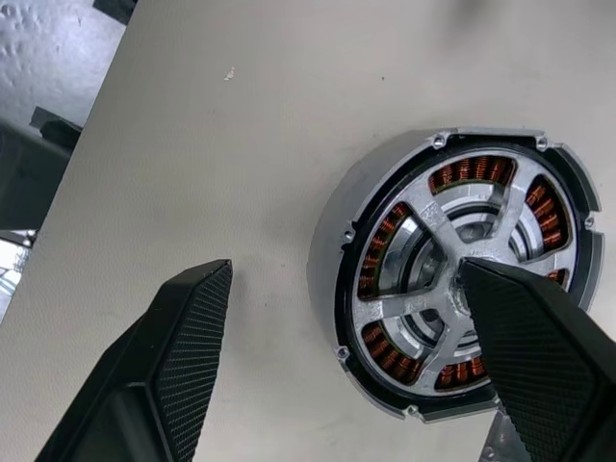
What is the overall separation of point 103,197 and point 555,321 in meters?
0.112

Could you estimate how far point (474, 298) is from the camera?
0.093 meters

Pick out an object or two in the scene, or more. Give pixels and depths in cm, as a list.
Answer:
- motor housing [348, 261]: 10.9 cm

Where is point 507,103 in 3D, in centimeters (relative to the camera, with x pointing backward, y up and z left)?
(-13.7, 4.7, -7.4)

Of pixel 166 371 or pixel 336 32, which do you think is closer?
pixel 166 371

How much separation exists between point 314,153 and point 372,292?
1.87 inches

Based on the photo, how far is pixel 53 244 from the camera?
4.20 inches

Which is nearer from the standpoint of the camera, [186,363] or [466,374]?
[186,363]

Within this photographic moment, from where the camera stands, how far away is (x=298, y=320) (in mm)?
132

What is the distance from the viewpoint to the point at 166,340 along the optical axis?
6.2 centimetres

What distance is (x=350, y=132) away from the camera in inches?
4.90

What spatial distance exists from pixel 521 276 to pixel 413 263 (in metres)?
0.035

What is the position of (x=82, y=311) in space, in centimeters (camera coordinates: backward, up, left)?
(-11.3, -2.4, 6.7)

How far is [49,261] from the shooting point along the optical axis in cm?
10.7

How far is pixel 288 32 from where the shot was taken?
0.114 meters

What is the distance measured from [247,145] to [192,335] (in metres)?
0.066

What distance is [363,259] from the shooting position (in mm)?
104
